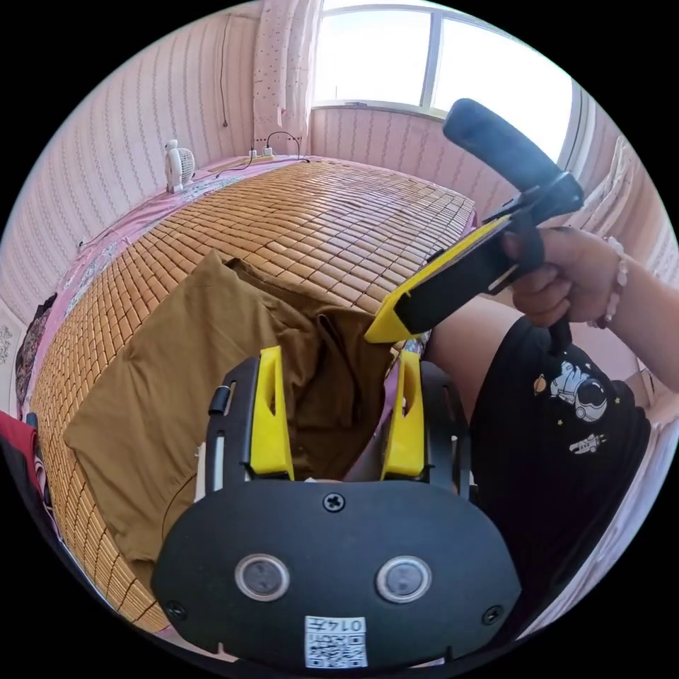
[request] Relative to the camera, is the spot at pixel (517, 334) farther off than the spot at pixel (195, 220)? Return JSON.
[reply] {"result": false}
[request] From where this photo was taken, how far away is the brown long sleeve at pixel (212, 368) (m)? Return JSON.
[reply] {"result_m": 0.214}
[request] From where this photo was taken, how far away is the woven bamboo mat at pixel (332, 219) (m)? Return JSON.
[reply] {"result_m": 0.420}
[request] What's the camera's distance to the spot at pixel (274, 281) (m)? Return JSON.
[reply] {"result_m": 0.288}
